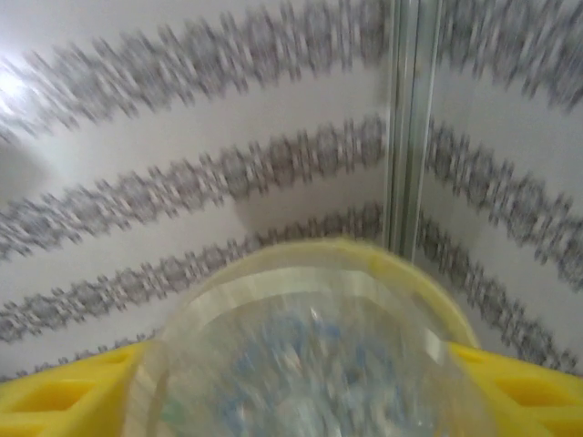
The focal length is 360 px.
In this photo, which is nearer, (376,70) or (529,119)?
(529,119)

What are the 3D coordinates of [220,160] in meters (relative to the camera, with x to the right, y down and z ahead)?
(-0.085, -0.074, 0.429)

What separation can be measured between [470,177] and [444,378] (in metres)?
0.35

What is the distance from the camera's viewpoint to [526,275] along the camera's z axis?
13.44 inches

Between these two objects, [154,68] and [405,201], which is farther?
[405,201]

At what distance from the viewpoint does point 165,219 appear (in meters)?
0.45

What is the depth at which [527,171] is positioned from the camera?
306 mm

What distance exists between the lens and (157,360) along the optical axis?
0.09 m

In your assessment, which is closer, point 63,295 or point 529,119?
point 529,119

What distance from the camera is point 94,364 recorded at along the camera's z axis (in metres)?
0.08

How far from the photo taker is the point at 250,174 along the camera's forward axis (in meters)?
0.45

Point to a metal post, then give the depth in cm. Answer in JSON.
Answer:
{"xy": [409, 119], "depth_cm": 43.3}

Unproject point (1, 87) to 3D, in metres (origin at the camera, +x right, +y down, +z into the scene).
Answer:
(-0.269, -0.124, 0.328)

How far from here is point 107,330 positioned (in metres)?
0.54

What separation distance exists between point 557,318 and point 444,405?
316 millimetres

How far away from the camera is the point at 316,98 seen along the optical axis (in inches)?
16.32

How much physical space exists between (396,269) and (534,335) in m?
0.15

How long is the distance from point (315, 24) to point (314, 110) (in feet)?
0.30
